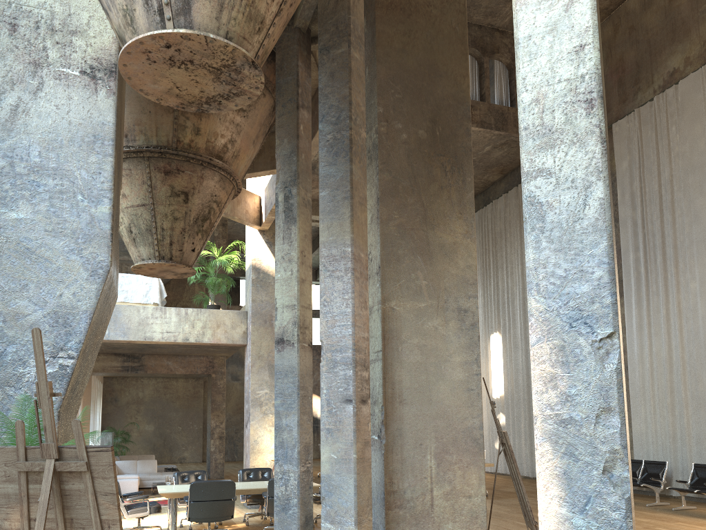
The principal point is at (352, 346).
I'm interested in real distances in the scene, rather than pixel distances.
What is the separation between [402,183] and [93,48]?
3.01 meters

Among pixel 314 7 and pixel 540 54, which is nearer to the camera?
pixel 540 54

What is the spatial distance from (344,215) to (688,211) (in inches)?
403

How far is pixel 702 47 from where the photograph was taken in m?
12.4

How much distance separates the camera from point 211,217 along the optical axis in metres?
7.92

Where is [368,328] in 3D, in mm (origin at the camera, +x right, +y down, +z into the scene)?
(133, -156, 5203)

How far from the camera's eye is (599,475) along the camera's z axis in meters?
2.22

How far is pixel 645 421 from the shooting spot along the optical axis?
13326 millimetres

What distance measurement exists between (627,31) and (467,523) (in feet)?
44.8

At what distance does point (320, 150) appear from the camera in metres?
5.27

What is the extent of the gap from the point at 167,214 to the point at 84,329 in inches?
122

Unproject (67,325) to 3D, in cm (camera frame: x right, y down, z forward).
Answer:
(-224, -17, 475)

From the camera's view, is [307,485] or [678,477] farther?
[678,477]

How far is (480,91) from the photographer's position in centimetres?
1525

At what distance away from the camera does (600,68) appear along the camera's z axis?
2.39m

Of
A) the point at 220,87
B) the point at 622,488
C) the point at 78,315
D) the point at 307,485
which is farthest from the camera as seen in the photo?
the point at 307,485

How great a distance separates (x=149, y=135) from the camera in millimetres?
7163

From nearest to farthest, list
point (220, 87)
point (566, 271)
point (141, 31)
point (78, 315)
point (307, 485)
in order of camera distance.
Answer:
point (566, 271) → point (141, 31) → point (220, 87) → point (78, 315) → point (307, 485)

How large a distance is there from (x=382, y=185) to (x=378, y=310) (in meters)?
1.27

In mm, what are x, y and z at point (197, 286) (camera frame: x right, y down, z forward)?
(-7302, -2860, 28455)

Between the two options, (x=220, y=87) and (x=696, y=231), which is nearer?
(x=220, y=87)

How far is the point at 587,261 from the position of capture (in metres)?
2.32

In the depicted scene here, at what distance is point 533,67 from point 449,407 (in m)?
3.92
